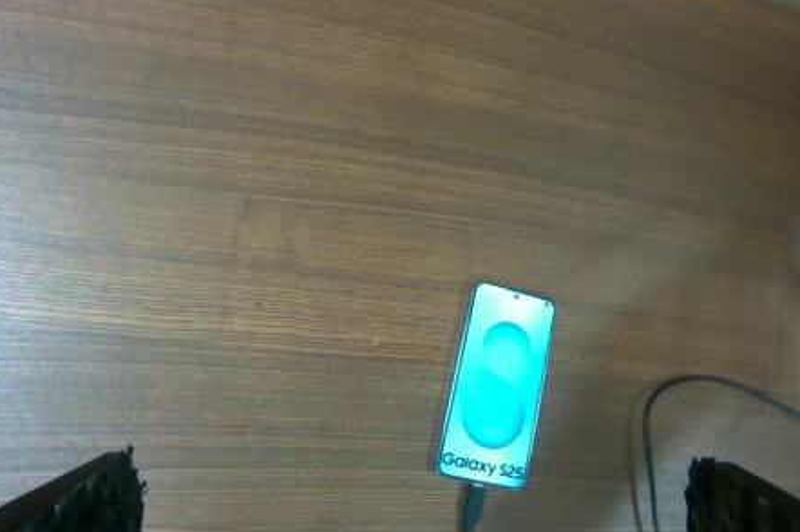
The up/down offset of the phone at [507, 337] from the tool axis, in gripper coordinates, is 163mm down.
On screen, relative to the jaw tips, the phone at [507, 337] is higher.
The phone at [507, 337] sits 358mm from the gripper's fingertips.
